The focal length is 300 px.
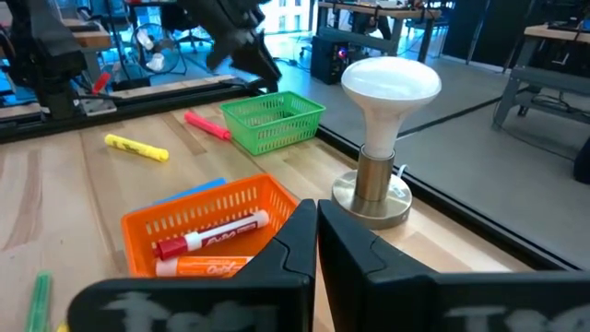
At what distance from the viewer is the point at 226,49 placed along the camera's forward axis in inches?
14.46

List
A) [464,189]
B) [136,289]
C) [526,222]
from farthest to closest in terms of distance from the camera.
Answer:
1. [464,189]
2. [526,222]
3. [136,289]

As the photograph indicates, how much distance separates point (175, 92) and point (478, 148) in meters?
2.38

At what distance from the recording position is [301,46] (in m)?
4.54

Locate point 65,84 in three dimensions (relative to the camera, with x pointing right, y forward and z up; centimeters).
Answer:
(-39.2, 51.1, 13.6)

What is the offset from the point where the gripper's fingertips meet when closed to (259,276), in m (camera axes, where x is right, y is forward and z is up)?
(-0.017, -0.052, -0.003)

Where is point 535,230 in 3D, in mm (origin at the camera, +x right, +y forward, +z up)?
(1275, 1564, -351)

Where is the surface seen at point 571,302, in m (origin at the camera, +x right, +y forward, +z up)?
(0.033, 0.035, -0.016)

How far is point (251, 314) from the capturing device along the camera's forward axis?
0.03 meters

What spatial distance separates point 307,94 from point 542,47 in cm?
197.9

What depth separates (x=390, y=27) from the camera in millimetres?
3356

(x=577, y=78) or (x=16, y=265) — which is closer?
(x=16, y=265)

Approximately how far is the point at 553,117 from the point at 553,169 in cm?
120.8

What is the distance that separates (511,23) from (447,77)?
1.16 m

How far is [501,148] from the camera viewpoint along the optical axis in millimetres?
2330

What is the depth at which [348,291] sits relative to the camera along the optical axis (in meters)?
0.07

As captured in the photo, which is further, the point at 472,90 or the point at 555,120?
the point at 472,90

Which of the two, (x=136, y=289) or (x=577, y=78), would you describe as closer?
(x=136, y=289)

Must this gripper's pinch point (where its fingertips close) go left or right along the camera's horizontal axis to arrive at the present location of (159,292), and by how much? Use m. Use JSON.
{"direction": "left", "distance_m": 0.026}

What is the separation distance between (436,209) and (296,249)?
36.3 centimetres

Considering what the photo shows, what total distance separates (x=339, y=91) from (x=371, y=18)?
0.96 m

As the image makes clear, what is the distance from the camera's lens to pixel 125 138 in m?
0.52

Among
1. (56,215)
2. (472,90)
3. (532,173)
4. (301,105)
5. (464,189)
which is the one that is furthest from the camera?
(472,90)

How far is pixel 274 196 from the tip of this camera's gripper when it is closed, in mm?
218

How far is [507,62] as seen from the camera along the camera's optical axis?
4.20 metres

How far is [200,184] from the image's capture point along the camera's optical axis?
380 mm

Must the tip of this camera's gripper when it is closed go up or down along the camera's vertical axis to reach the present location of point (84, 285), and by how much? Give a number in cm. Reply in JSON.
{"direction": "down", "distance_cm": 9.4}
